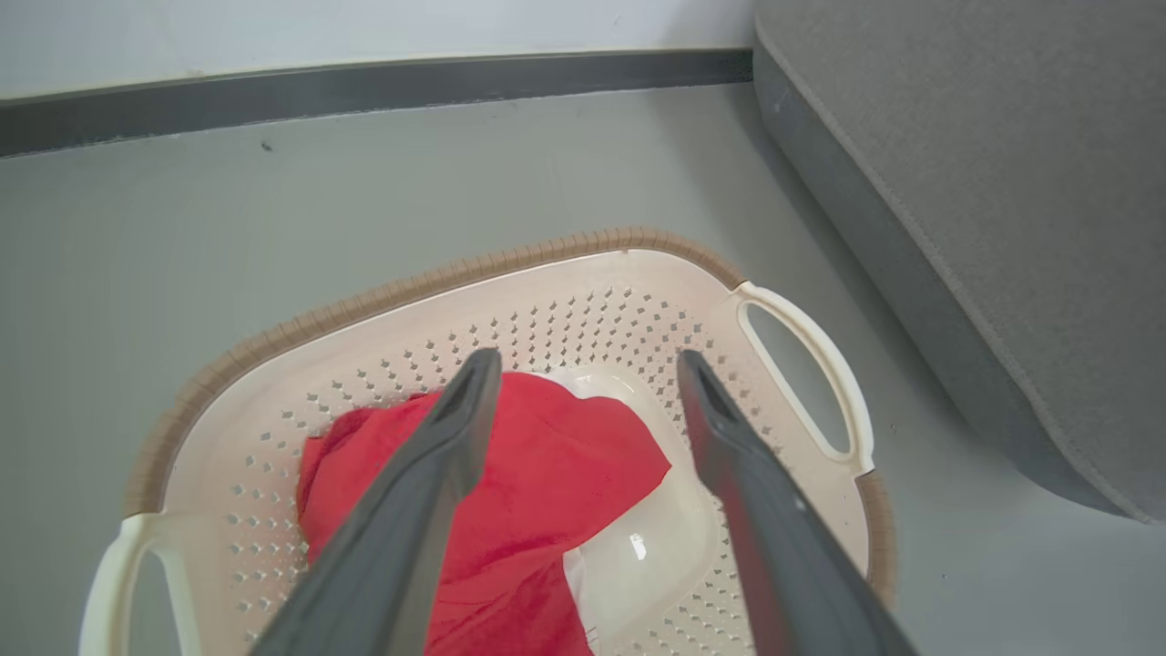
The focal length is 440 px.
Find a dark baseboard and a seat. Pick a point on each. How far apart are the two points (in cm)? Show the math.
Dark baseboard: pixel (364, 87), depth ≈ 41.3 cm
Seat: pixel (1002, 183), depth ≈ 28.5 cm
Difference in the image plane ≈ 51.7 cm
Depth difference = 41.3 − 28.5 = 12.8 cm
Total distance = √(difference in the image plane² + depth difference²) = √(51.7² + 12.8²) = 53.3 cm
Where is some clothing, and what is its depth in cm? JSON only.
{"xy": [547, 475], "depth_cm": 27.4}
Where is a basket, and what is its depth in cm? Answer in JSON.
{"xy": [437, 274], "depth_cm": 21.3}
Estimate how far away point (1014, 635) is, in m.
0.359
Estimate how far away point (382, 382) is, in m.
0.252
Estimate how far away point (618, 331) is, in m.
0.312
